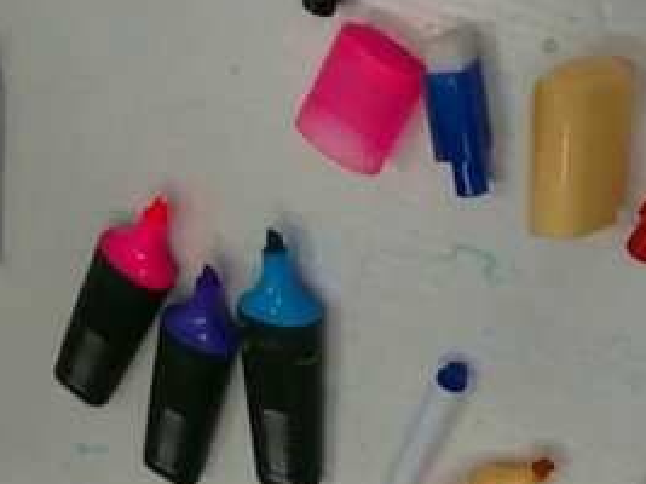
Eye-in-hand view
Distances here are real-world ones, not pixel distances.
Straight-line distance, the spot at column 325, row 400 to the spot at column 151, row 361: three inches.
Straight-line distance, the spot at column 618, row 250 to the spot at column 66, row 465: ten inches.
Straight-line distance, the spot at column 330, row 407 to the spot at column 630, row 354: four inches.
Of the spot at column 325, row 400 and the spot at column 66, row 465, the camera is farther from the spot at column 66, row 465.
Of the spot at column 330, row 407 and the spot at column 630, row 354, the one in front from the camera's view is the spot at column 630, row 354.
The z-distance from the camera to the spot at column 468, row 356 is eleven inches.
